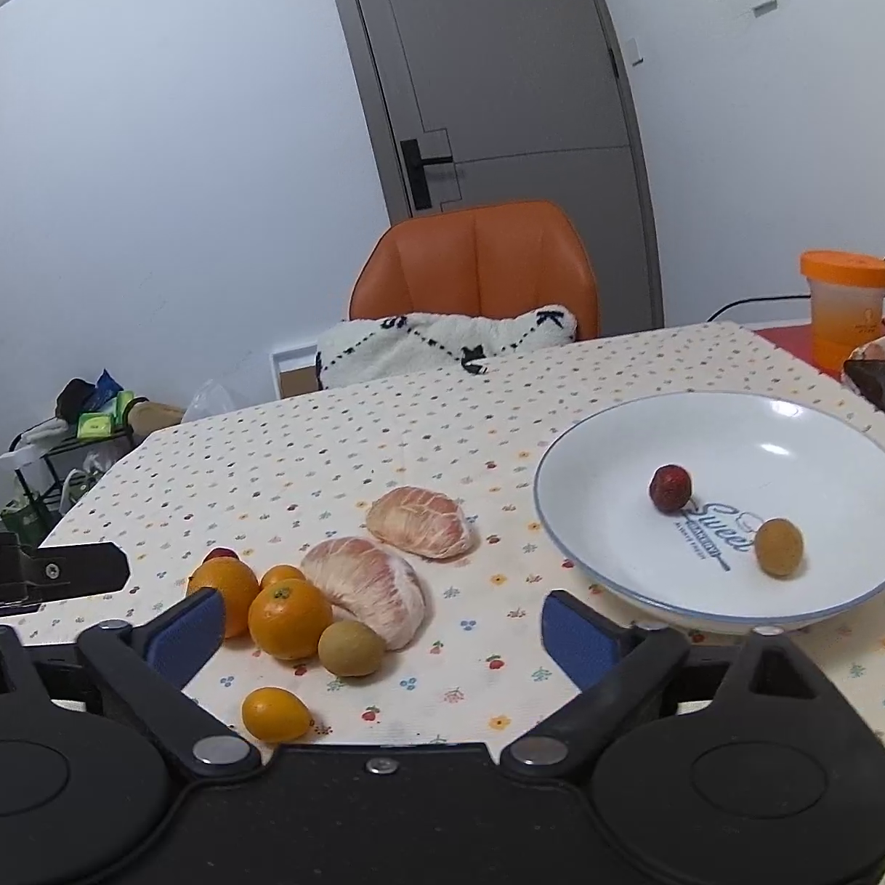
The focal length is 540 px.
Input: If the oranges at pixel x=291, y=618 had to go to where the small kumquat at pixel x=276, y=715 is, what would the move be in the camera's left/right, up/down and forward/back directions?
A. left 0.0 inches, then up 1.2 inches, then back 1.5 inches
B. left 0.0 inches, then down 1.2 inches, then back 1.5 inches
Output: B
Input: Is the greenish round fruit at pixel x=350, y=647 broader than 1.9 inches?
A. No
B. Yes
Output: A
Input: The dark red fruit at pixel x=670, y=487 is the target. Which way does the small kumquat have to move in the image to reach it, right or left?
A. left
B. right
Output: B
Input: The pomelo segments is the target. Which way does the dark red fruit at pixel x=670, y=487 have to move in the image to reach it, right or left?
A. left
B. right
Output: A
